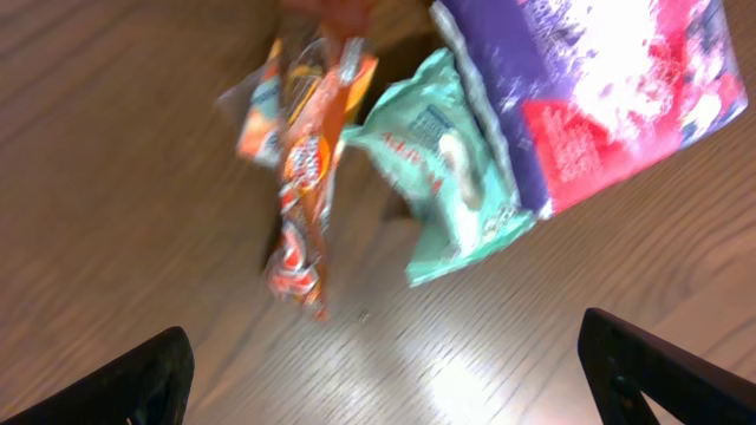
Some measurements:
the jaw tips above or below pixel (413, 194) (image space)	below
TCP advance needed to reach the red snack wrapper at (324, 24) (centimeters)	13
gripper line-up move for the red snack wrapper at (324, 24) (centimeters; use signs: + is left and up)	(+2, +8)
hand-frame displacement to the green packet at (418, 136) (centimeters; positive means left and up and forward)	(-2, +2, +13)
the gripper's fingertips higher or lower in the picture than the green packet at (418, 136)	lower
